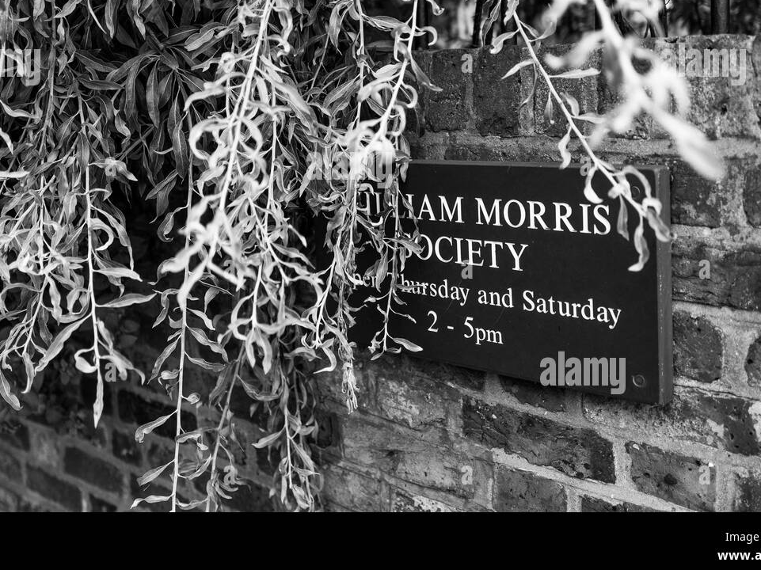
The 3D distance between the wall-mounted sign near (x=531, y=281) and the weathered brick near (x=698, y=419) comes to 0.7 feet.
From the lens, the weathered brick near (x=698, y=419) is about 4.3 feet away.
From the lens, the wall-mounted sign near (x=531, y=281) is about 4.5 feet away.
